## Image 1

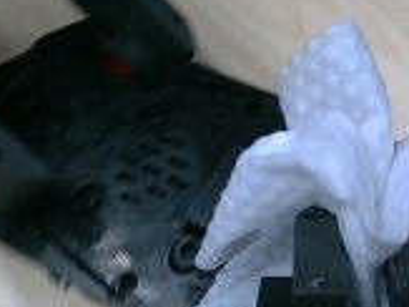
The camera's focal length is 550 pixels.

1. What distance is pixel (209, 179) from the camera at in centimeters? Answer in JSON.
{"value_cm": 14.1}
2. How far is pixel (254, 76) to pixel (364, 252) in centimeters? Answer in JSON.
{"value_cm": 12.2}
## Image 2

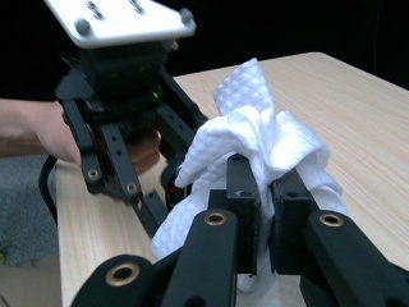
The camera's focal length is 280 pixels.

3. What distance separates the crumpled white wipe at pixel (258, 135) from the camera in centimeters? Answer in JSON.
{"value_cm": 8.7}
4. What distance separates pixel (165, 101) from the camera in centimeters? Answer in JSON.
{"value_cm": 20.2}
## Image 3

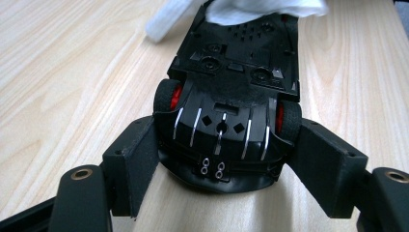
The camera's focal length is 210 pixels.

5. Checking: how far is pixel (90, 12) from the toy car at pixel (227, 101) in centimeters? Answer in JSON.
{"value_cm": 19.1}
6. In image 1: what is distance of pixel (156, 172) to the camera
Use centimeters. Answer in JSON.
{"value_cm": 14.4}
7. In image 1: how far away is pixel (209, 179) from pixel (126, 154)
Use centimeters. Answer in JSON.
{"value_cm": 2.3}
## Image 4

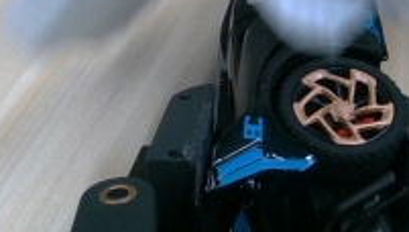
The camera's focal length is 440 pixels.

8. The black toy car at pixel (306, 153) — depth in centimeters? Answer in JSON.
{"value_cm": 7.1}
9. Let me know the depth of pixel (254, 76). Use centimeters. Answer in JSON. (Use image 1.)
{"value_cm": 19.7}
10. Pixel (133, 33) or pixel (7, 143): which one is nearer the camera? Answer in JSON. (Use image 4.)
{"value": "pixel (7, 143)"}
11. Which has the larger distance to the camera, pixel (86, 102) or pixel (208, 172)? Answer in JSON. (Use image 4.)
{"value": "pixel (86, 102)"}
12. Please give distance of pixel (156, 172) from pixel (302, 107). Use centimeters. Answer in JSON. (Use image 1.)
{"value_cm": 5.2}
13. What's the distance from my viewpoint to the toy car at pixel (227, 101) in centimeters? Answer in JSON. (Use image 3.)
{"value_cm": 8.5}
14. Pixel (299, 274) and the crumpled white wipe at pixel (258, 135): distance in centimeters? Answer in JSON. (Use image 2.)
{"value_cm": 4.2}
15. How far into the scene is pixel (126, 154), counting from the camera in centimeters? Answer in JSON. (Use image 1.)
{"value_cm": 14.9}
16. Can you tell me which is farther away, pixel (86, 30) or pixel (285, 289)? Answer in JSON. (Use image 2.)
{"value": "pixel (86, 30)"}
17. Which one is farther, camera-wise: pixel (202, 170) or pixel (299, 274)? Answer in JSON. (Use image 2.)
{"value": "pixel (202, 170)"}
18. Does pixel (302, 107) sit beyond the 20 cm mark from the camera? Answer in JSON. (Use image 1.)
{"value": false}
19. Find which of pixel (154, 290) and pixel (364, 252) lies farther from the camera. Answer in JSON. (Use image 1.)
{"value": "pixel (154, 290)"}
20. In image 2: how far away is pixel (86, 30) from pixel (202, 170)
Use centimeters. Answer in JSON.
{"value_cm": 9.5}
